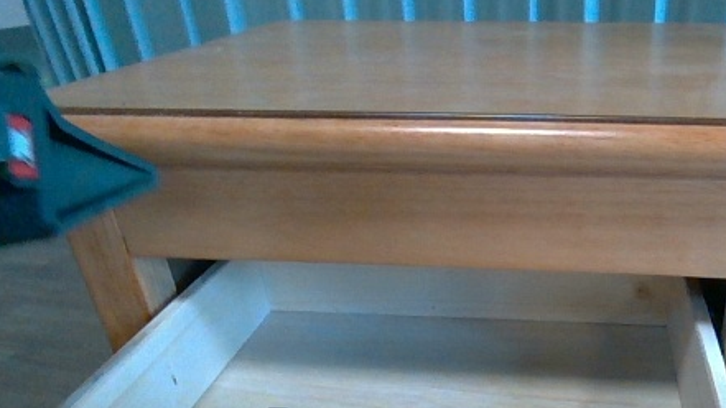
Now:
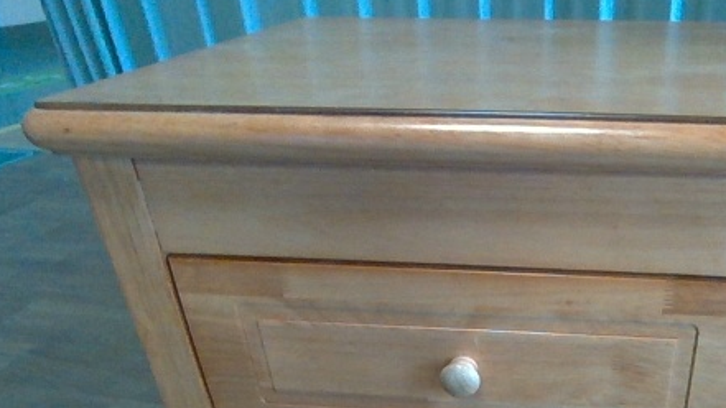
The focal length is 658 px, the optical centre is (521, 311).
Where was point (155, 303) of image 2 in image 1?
[125, 307]
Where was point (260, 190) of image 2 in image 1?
[226, 192]
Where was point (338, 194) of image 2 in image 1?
[304, 197]
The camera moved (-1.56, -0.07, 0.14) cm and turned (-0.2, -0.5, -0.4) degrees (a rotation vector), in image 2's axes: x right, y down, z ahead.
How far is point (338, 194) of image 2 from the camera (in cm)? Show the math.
In image 1: (304, 197)
Lens distortion: small
Corrected for the turn = (304, 197) rotated by (0.2, 0.5, 0.4) degrees = (311, 193)
Disparity in x = 311 - 338 = -27 px
Pixels from centre = 311 - 521 = -210 px
Depth = (focal length * move right - pixels from centre * move ahead) / disparity = (658 * (-1.56) - (-210) * 0.14) / (-27) = (-1026.48 - (-29.4)) / (-27) = -997.08 / (-27) = 36.9 cm
